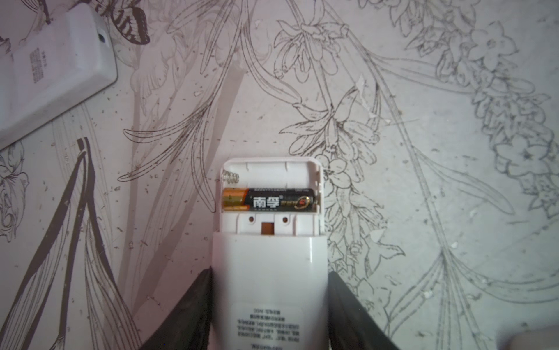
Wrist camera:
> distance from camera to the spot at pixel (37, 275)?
About 0.135 m.
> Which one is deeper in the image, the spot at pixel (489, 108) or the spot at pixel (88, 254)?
The spot at pixel (88, 254).
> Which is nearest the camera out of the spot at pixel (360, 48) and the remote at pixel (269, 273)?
The remote at pixel (269, 273).
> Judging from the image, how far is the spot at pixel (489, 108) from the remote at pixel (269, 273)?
About 0.124 m.
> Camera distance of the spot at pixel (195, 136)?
About 0.122 m.
